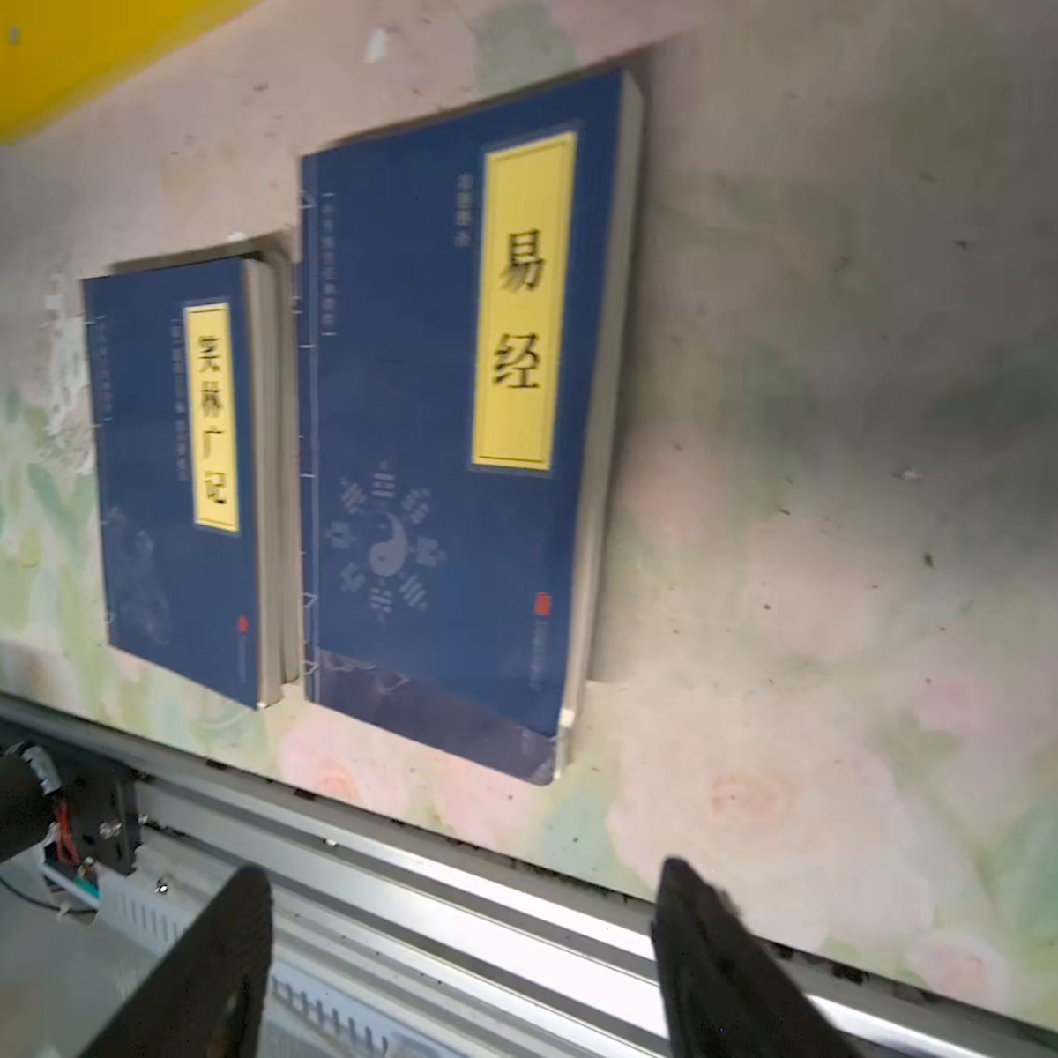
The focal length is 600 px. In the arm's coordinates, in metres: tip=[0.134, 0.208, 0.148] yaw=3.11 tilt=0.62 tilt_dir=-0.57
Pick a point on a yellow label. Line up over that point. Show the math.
Yellow label: pixel (530, 170)
Spot straight below the gripper: (650, 648)
Error right in the picture ≈ -0.037 m
Error up in the picture ≈ 0.144 m
Picture right, in the arm's axes = (cos(yaw), sin(yaw)) = (cos(3.11), sin(3.11)) = (-1.000, 0.032)
Picture up, in the arm's axes = (-sin(yaw), cos(yaw)) = (-0.032, -1.000)
Move = error right × picture right + error up × picture up = -0.037 × (-1.000, 0.032) + 0.144 × (-0.032, -1.000) = (0.032, -0.145) m
Goal = tip + move = (0.134, 0.208) + (0.032, -0.145) = (0.166, 0.063) m
Length of the move = √(0.032² + (-0.145)²) = 0.148 m
Already lined up (within 0.02 m)? 0.148 ≥ 0.02, so no
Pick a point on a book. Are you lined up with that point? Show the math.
Book: pixel (465, 214)
Spot straight below the gripper: (650, 648)
Error right in the picture ≈ -0.060 m
Error up in the picture ≈ 0.137 m
Picture right, in the arm's axes = (cos(yaw), sin(yaw)) = (cos(3.11), sin(3.11)) = (-1.000, 0.032)
Picture up, in the arm's axes = (-sin(yaw), cos(yaw)) = (-0.032, -1.000)
Move = error right × picture right + error up × picture up = -0.060 × (-1.000, 0.032) + 0.137 × (-0.032, -1.000) = (0.056, -0.139) m
Goal = tip + move = (0.134, 0.208) + (0.056, -0.139) = (0.190, 0.069) m
Length of the move = √(0.056² + (-0.139)²) = 0.150 m
Lined up (within 0.02 m)? 0.150 ≥ 0.02, so no
